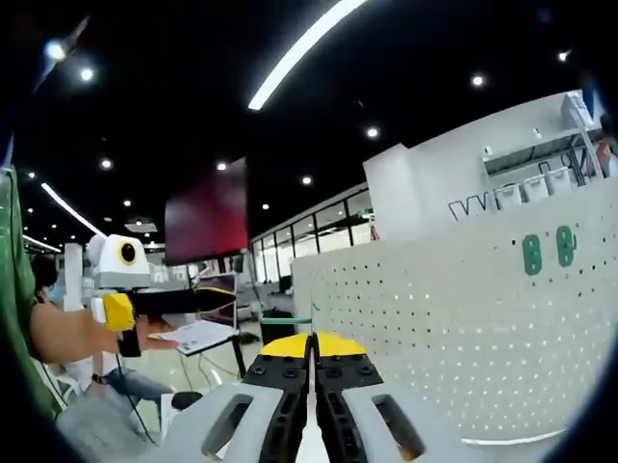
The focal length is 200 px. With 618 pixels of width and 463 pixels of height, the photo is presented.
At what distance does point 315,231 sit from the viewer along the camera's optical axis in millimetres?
4998

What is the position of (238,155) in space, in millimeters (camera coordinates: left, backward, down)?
(1209, -3036, -1378)

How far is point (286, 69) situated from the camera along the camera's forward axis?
1145mm

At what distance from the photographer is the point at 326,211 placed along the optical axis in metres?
4.707

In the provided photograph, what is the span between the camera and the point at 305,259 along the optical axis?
0.465 metres

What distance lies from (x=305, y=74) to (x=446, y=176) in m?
2.110

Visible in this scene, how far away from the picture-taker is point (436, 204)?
2.275m

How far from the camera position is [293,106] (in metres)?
2.236

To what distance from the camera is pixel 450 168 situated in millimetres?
2071

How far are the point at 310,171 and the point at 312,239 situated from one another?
1.855 m

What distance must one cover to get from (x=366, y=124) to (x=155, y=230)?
6024 mm

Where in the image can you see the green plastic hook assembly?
(287, 320)

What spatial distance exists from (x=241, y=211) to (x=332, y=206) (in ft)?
13.195

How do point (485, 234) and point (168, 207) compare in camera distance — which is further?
point (168, 207)

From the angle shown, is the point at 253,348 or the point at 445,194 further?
the point at 253,348

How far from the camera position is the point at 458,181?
2010 mm

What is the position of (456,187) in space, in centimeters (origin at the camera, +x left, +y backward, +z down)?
(-180.3, -203.6, -64.3)

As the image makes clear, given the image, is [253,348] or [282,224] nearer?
[253,348]
